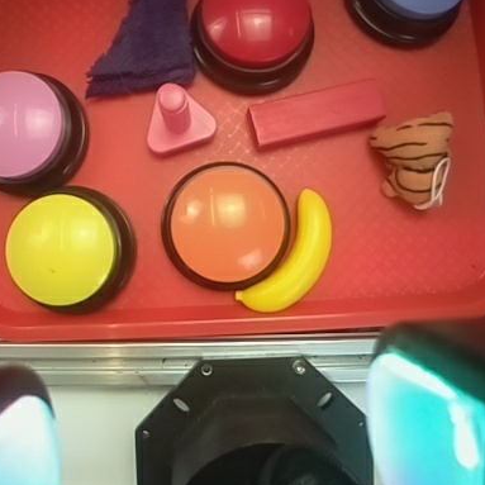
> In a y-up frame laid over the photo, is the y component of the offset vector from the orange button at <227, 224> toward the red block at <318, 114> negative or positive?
positive
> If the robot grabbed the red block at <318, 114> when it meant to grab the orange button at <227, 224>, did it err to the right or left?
right
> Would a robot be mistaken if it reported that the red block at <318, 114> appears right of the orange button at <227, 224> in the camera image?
no
